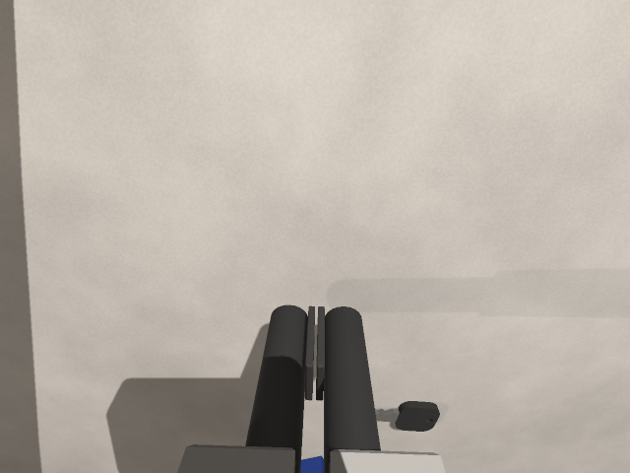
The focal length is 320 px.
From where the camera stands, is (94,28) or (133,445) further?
(133,445)

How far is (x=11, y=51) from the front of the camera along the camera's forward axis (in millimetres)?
85

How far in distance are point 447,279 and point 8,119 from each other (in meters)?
0.154

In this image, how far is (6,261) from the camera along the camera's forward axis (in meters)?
0.119

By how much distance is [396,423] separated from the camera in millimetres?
166

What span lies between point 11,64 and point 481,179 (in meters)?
0.142

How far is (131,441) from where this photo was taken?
18.2 centimetres

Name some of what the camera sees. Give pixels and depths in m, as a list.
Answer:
- key (411, 416): 0.163 m

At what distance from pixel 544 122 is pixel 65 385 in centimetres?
22.9

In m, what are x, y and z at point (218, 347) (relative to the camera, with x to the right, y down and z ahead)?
(-0.044, 0.050, 0.142)

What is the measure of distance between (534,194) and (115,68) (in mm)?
133

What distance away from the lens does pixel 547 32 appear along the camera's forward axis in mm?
83

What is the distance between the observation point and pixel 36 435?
0.178 m

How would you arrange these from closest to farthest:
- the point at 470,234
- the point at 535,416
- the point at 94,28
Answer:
the point at 94,28 < the point at 470,234 < the point at 535,416

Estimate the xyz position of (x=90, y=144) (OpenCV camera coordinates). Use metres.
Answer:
(-0.069, -0.028, 0.097)

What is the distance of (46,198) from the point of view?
10.6cm

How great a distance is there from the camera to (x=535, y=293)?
12.6 cm

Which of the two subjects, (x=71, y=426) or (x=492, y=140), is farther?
(x=71, y=426)
